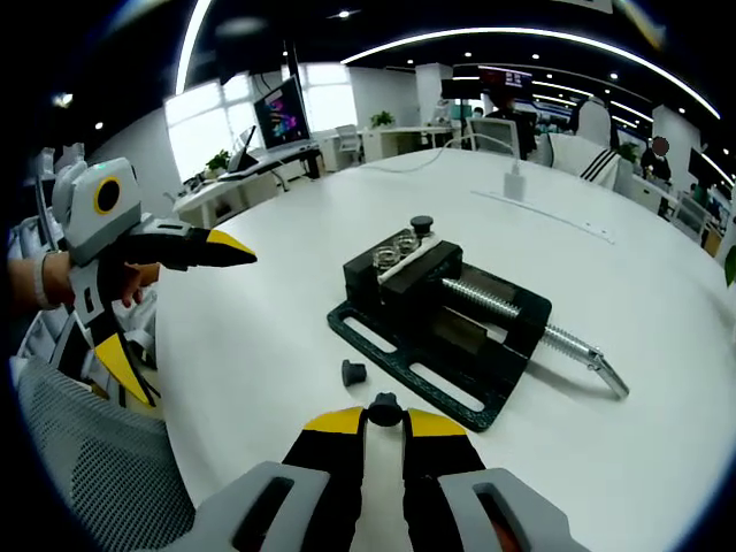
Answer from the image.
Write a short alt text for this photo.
Grippers beside a vise on a white office table

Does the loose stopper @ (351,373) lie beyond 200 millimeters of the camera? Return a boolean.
false

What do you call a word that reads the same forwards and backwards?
A palindrome

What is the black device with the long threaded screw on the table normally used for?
It is a vise, used to clamp an object firmly in place while it is worked on.

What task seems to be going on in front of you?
Small dark stoppers seem to be getting put onto the glass vials held in the vise.

